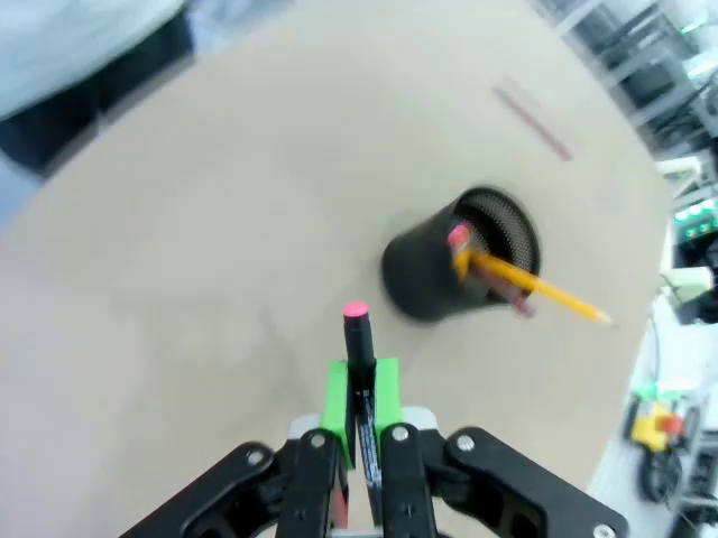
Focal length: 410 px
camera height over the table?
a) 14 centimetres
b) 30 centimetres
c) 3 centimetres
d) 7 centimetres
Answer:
b) 30 centimetres
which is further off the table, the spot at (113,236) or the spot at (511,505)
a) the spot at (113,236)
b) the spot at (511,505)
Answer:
b) the spot at (511,505)
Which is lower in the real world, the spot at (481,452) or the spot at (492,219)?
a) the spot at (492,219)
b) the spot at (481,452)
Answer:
a) the spot at (492,219)
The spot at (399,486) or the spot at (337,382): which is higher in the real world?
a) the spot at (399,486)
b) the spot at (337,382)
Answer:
a) the spot at (399,486)
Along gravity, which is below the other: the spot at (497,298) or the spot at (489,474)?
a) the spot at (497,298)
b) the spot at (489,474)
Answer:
a) the spot at (497,298)
